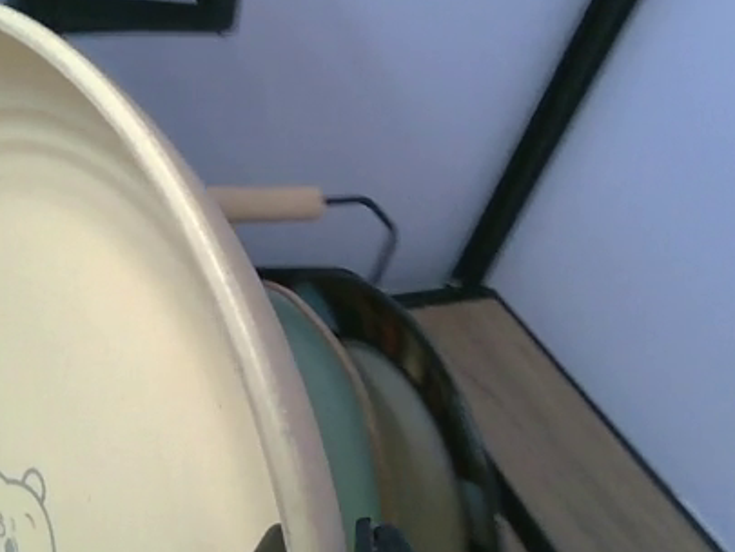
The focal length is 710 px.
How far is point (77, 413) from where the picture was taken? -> It's 13.3 cm away.
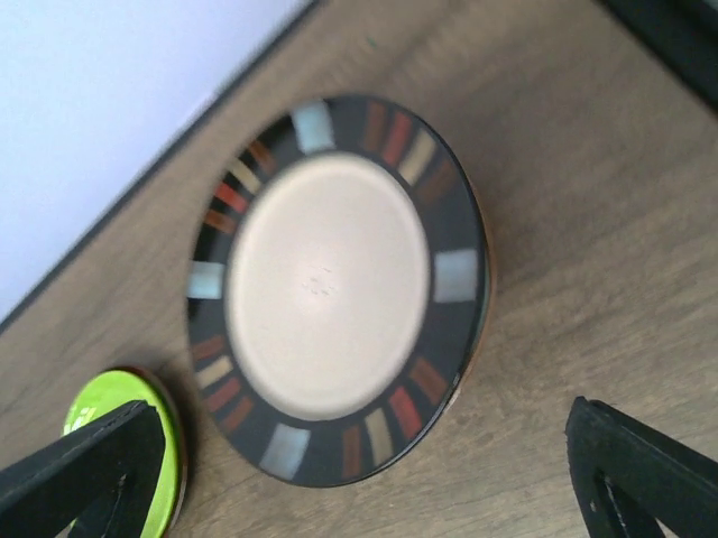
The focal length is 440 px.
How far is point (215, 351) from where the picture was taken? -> It's 29.9 cm away.
